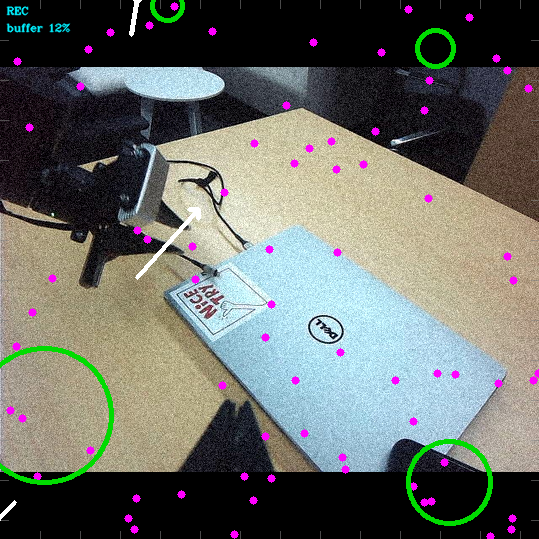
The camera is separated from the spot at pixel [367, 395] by 0.376 m.
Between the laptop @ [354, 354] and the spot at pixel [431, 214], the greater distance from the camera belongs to the spot at pixel [431, 214].
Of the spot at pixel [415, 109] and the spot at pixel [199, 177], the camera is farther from the spot at pixel [415, 109].
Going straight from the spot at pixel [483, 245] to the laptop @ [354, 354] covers 0.342 m.
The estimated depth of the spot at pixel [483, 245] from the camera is 0.610 m.
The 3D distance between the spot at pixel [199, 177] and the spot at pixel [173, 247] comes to 0.294 m.
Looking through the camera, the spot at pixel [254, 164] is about 0.747 m away.
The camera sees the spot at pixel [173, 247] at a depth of 0.439 m.
